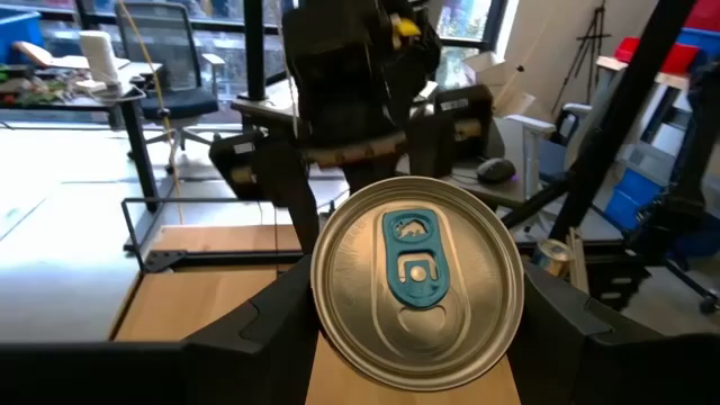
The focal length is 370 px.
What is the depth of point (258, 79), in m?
0.974
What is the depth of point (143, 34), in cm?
256.1
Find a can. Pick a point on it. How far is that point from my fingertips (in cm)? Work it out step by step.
Where the fingertips would meet: at (397, 269), depth: about 11.0 cm
Can: at (416, 279), depth: about 8.3 cm
Ahead = object depth - fingertip depth = 8.3 - 11.0 = -2.7 cm
Right of the fingertips: about 0.2 cm
Down from the fingertips: about -0.2 cm
Straight-line distance = sqrt(ahead^2 + right^2 + down^2) = sqrt((-2.7)^2 + 0.2^2 + (-0.2)^2) = 2.7 cm
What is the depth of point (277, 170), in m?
0.228
